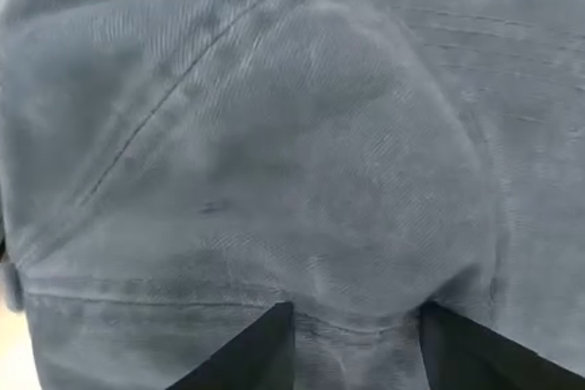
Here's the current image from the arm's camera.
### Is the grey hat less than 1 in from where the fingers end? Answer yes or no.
no

